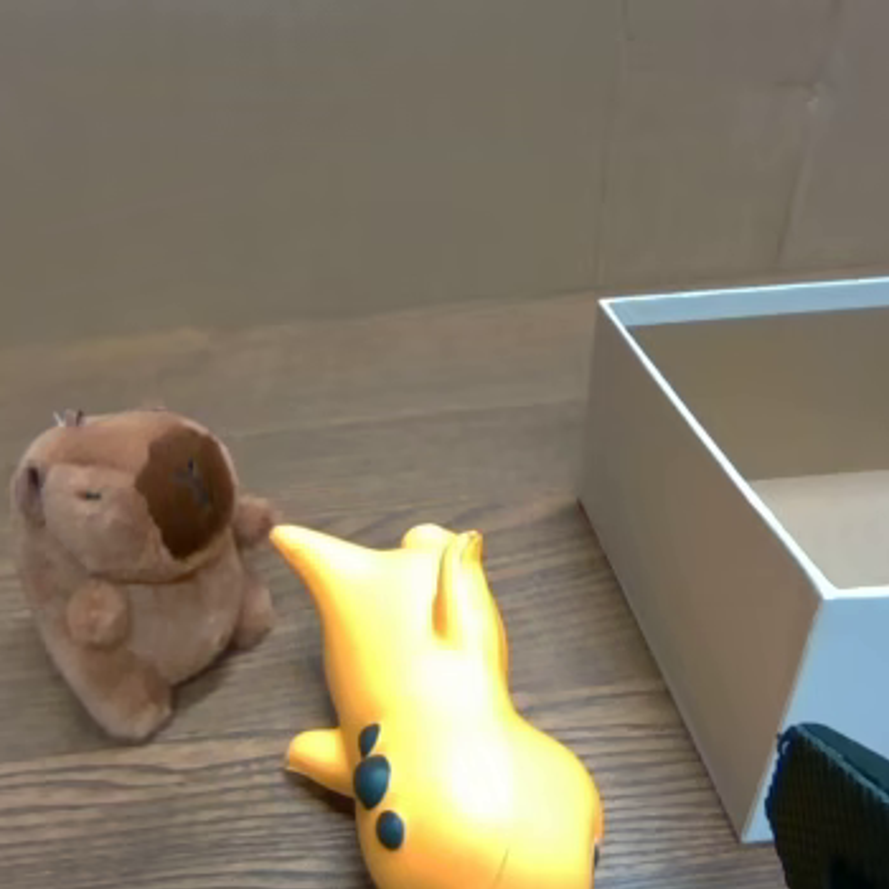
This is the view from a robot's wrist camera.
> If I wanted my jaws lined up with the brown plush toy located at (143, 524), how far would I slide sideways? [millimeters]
Left: 72 mm.
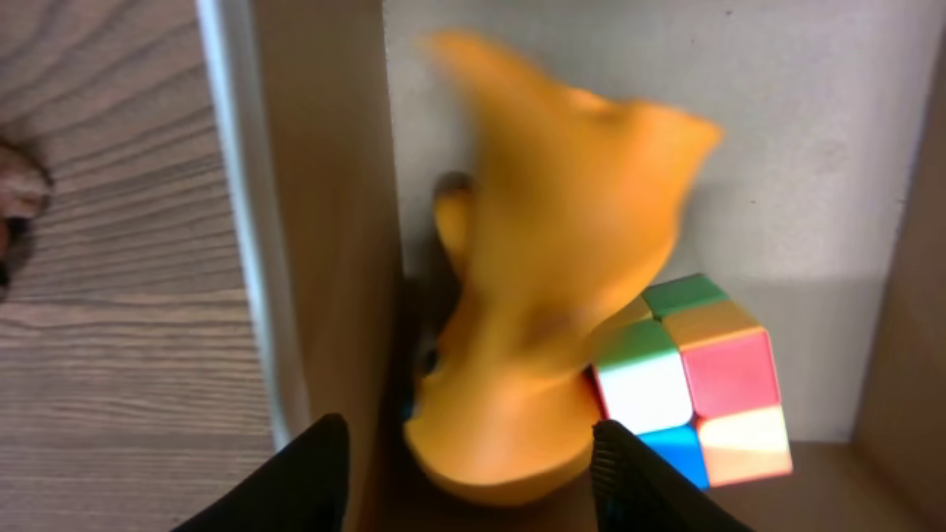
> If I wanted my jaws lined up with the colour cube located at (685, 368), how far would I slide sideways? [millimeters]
Right: 62 mm.
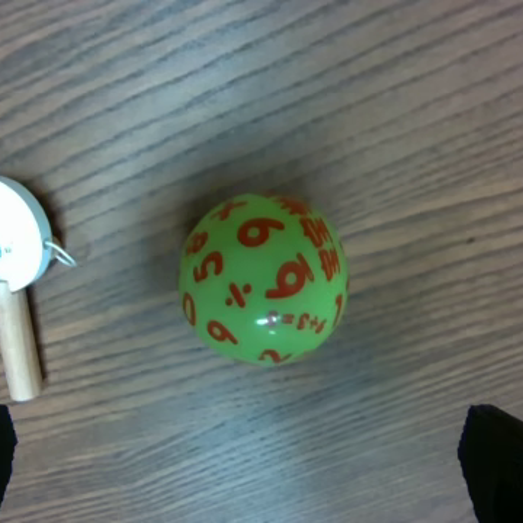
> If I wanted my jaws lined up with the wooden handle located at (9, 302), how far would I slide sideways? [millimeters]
Left: 97 mm.
